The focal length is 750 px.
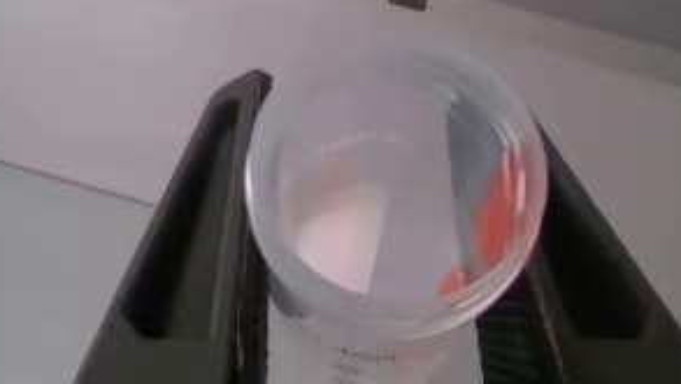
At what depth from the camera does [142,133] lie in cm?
104.9

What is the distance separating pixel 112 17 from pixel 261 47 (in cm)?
19.5

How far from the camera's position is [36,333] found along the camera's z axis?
1.11 m

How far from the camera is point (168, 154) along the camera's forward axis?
1069mm

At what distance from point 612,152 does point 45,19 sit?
2.416ft

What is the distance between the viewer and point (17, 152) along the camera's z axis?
111.3 centimetres

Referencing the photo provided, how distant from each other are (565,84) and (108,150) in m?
0.64

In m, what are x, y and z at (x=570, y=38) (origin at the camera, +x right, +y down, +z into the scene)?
(0.267, -0.180, 0.885)

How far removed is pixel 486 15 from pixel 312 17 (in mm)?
205

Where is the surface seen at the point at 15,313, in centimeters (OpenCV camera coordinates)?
(-48.9, 18.1, 111.2)

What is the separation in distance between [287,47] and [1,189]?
0.53 m

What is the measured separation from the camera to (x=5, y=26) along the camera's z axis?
3.145 ft

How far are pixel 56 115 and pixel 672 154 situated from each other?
0.82 m

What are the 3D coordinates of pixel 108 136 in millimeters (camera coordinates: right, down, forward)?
(-336, -81, 1062)

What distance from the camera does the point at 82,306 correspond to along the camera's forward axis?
1.12m

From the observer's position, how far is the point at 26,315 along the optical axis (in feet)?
3.65

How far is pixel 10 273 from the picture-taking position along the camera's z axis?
1115 mm

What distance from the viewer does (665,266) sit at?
40.84 inches
